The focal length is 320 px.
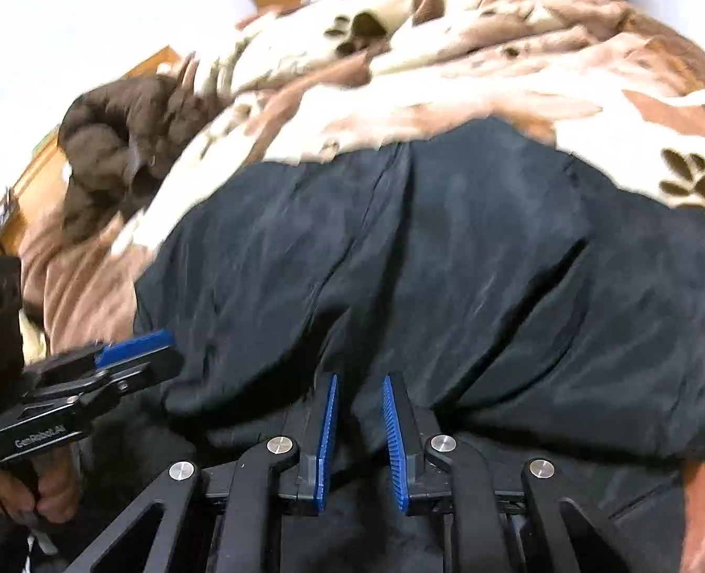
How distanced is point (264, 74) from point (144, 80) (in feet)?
1.02

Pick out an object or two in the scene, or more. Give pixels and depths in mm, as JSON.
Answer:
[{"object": "blanket", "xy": [465, 80], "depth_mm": 395}, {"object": "dark brown garment", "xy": [115, 143], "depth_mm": 579}]

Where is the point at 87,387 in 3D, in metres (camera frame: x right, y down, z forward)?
(-0.136, 0.049, 0.117)

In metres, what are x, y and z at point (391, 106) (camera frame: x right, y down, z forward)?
(0.054, -0.260, 0.410)

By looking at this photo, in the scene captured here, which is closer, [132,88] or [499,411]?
[499,411]

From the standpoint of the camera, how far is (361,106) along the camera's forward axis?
445 mm

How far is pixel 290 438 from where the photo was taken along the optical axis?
0.07 m

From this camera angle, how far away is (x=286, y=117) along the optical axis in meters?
0.51

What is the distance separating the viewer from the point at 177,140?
604 millimetres

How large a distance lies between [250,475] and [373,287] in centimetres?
9.4

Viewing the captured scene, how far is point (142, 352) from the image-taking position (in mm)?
154

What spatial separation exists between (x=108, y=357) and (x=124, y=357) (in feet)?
0.05

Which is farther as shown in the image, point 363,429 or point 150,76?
point 150,76

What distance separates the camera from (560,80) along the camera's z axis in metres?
0.31

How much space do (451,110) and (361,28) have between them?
0.36 meters

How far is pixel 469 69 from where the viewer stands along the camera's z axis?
41.1cm

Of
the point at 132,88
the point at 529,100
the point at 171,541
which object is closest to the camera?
the point at 171,541

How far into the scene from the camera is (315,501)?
0.06 meters
